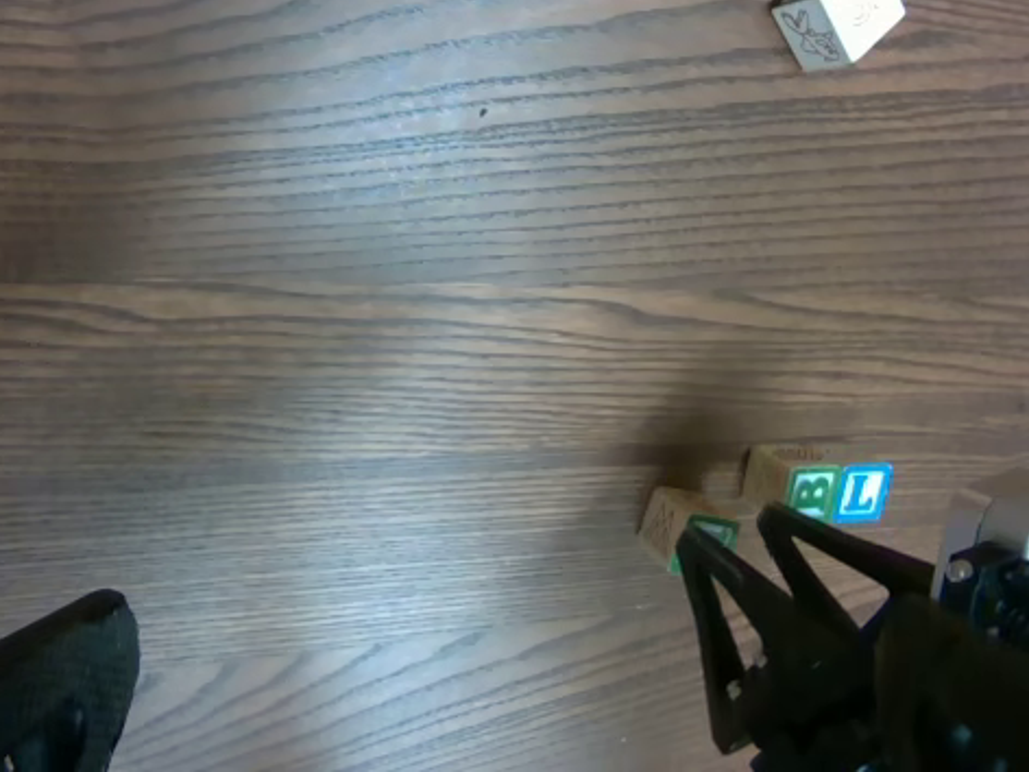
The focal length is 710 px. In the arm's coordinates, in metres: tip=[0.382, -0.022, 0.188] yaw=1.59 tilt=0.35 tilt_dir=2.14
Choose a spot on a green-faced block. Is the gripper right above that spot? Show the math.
Green-faced block: pixel (814, 480)
Going straight down, the gripper lands at: (343, 334)
Error right in the image ≈ 0.209 m
Error up in the image ≈ -0.074 m
Image right, in the arm's axes = (cos(yaw), sin(yaw)) = (cos(1.59), sin(1.59)) = (-0.019, 1.000)
Image up, in the arm's axes = (-sin(yaw), cos(yaw)) = (-1.000, -0.019)
Move = error right × image right + error up × image up = 0.209 × (-0.019, 1.000) + (-0.074) × (-1.000, -0.019) = (0.070, 0.210) m
New position = tip + move = (0.382, -0.022) + (0.070, 0.210) = (0.452, 0.188) m
Length of the move = √(0.070² + 0.210²) = 0.221 m
Lined up (within 0.02 m)? 0.221 ≥ 0.02, so no
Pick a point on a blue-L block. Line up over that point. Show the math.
Blue-L block: pixel (864, 491)
Going straight down, the gripper lands at: (343, 334)
Error right in the image ≈ 0.237 m
Error up in the image ≈ -0.082 m
Image right, in the arm's axes = (cos(yaw), sin(yaw)) = (cos(1.59), sin(1.59)) = (-0.019, 1.000)
Image up, in the arm's axes = (-sin(yaw), cos(yaw)) = (-1.000, -0.019)
Move = error right × image right + error up × image up = 0.237 × (-0.019, 1.000) + (-0.082) × (-1.000, -0.019) = (0.077, 0.239) m
New position = tip + move = (0.382, -0.022) + (0.077, 0.239) = (0.459, 0.217) m
Length of the move = √(0.077² + 0.239²) = 0.251 m
Lined up to begin with (within 0.02 m)? 0.251 ≥ 0.02, so no
